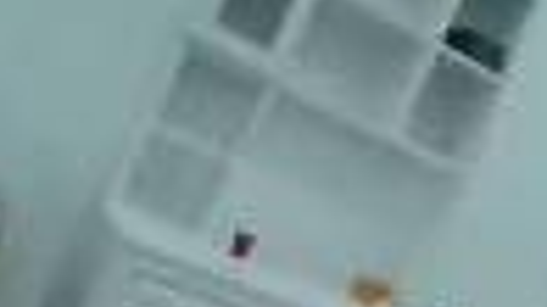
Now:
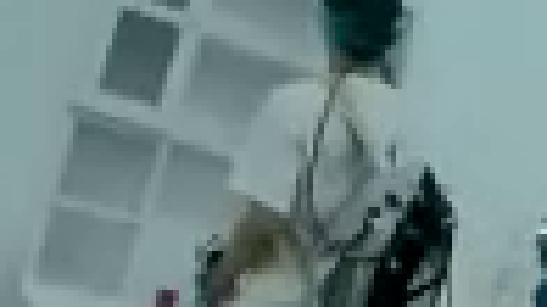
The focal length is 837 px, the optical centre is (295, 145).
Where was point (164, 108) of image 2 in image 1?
[275, 53]
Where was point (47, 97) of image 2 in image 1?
[161, 22]
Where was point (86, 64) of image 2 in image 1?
out of view
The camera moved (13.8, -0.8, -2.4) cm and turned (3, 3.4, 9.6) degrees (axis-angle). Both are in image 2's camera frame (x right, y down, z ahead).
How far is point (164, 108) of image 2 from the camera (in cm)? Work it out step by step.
Match in image 1: (275, 53)
Lens distortion: small
Corrected for the turn = (275, 53) rotated by (-3, -3.4, -9.6) degrees = (214, 105)
Disparity in x = 214 - 164 = 50 px
Pixels from centre = 214 - 295 = -81 px
Depth = (focal length * move right - pixels from centre * move ahead) / disparity = (837 * 13.8 - (-81) * (-2.4)) / 50 = (11550.6 - 194.4) / 50 = 11356.2 / 50 = 227.1 cm
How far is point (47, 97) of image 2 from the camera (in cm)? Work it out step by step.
Match in image 1: (161, 22)
Lens distortion: small
Corrected for the turn = (161, 22) rotated by (-3, -3.4, -9.6) degrees = (95, 93)
Disparity in x = 95 - 47 = 48 px
Pixels from centre = 95 - 295 = -200 px
Depth = (focal length * move right - pixels from centre * move ahead) / disparity = (837 * 13.8 - (-200) * (-2.4)) / 48 = (11550.6 - 480) / 48 = 11070.6 / 48 = 230.6 cm
